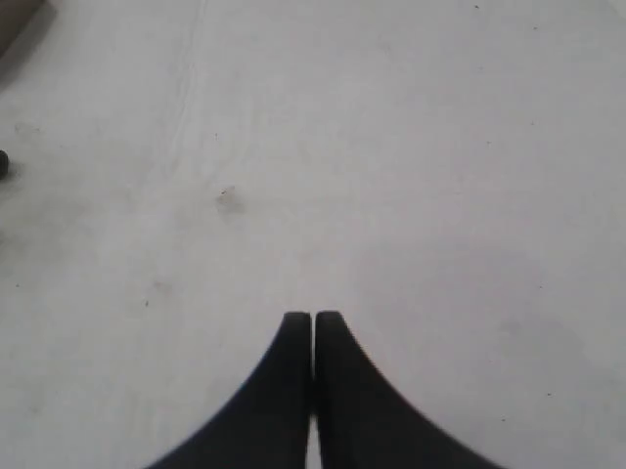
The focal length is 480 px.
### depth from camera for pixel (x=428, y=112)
31.6 cm

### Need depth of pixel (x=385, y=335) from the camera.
21.5 cm

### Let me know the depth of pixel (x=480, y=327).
22.0 cm

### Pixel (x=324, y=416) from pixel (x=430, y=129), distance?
24.2 cm

